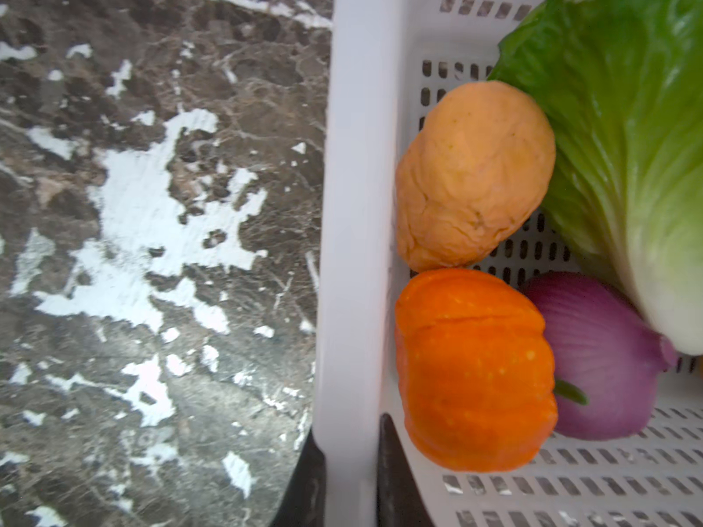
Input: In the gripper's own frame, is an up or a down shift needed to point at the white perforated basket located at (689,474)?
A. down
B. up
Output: A
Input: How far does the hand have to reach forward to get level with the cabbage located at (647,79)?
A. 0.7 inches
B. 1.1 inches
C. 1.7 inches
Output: B
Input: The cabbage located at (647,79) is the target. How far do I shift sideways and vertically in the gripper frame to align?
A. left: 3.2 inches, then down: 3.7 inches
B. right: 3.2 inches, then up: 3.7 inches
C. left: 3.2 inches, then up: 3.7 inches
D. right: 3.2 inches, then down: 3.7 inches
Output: B
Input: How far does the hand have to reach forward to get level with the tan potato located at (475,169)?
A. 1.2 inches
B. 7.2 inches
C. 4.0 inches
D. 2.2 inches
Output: A
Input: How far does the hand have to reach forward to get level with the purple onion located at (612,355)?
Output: 0.8 inches.
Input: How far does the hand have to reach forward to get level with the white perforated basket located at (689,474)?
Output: 0.6 inches.
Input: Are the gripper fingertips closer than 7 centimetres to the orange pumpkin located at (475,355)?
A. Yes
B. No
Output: A
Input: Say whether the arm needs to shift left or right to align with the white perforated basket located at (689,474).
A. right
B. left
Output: A
